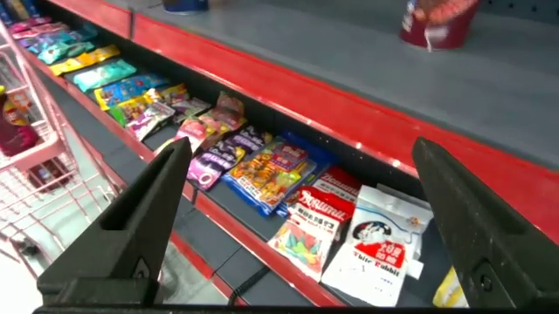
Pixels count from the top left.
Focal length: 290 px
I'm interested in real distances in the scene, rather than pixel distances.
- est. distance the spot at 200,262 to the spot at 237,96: 60.2 cm
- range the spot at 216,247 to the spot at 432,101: 96.2 cm
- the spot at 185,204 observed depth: 115.8 cm
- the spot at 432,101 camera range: 23.4 cm
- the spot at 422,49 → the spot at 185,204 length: 104.0 cm
